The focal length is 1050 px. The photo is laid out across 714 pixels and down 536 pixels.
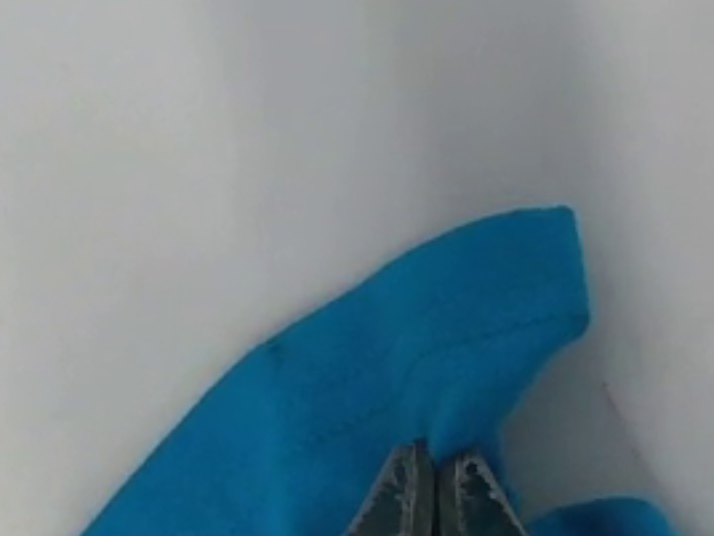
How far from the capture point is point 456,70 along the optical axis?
171 mm

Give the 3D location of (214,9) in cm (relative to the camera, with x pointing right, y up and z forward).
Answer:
(-2.4, 4.3, 18.3)

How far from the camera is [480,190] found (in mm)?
170

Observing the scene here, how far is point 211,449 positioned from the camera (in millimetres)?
171

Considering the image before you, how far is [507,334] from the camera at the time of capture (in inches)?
6.06

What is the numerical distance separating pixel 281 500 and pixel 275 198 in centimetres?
5.0

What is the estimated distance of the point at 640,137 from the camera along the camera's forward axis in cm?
16.4

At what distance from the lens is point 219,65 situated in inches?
7.18

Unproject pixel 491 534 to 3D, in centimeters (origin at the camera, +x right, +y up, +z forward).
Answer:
(1.4, -2.7, 10.5)

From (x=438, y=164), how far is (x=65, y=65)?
6.9 cm

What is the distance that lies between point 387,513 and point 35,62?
0.12 meters

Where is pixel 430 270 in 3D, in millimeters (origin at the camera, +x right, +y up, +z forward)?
(11, 0, 159)

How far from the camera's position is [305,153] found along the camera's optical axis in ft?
0.58

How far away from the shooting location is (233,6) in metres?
0.18

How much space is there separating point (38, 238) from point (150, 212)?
0.02 meters

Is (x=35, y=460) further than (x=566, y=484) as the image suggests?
Yes

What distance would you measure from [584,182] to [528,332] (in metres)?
0.03

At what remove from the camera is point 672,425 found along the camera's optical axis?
16.2 centimetres

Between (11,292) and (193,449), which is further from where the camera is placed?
(11,292)

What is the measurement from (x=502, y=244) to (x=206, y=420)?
56mm

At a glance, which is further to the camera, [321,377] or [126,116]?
[126,116]
